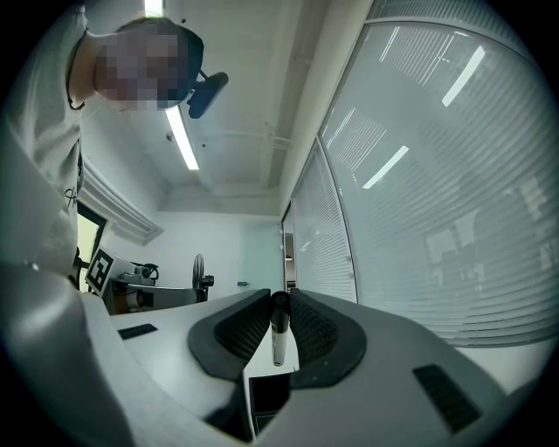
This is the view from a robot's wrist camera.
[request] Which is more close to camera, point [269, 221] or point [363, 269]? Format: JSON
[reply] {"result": "point [363, 269]"}
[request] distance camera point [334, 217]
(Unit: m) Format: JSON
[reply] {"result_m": 0.91}
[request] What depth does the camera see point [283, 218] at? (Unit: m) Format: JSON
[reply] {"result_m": 2.85}
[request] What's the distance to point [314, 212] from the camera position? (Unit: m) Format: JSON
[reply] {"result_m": 1.29}
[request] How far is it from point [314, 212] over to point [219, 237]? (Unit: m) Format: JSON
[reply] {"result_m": 2.09}
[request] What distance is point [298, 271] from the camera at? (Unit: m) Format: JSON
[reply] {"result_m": 1.62}
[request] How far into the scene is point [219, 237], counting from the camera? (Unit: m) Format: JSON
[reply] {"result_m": 2.58}
